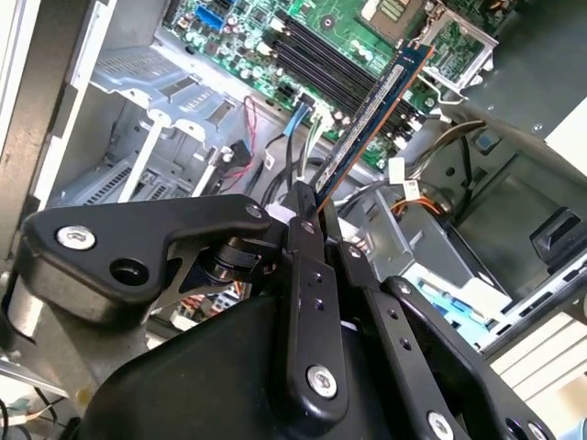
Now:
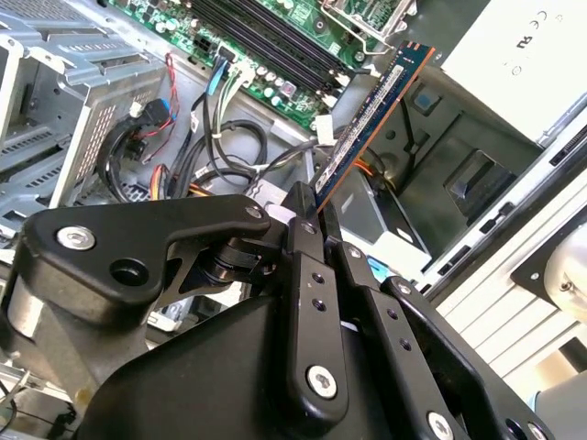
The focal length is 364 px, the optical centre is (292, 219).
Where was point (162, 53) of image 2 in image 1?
[243, 96]
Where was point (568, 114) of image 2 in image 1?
out of view
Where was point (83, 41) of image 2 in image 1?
[188, 95]
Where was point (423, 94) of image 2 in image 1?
[484, 136]
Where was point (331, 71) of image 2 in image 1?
[403, 116]
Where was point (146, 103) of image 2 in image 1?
[231, 144]
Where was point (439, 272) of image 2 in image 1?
[520, 314]
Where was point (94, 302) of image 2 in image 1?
on the gripper
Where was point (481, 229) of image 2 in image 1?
[565, 278]
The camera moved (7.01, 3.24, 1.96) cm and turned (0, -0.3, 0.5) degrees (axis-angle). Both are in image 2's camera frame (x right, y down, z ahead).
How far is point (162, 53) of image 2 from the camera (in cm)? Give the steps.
In image 1: (243, 96)
Lens distortion: small
Without the rotation = (243, 96) rotated by (0, 0.3, -0.5) degrees = (244, 97)
Parallax in x = 244 - 162 = 82 px
Pixels from centre = 244 - 292 = -48 px
Depth = (focal length · move right - pixels from centre · move ahead) / parallax = (364 · 7.01 - (-48) · 1.96) / 82 = (2551.64 - (-94.08)) / 82 = 2645.72 / 82 = 32.3 cm
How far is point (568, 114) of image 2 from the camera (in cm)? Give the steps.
In image 1: out of view, so can't triangulate
Depth ≈ 20.2 cm
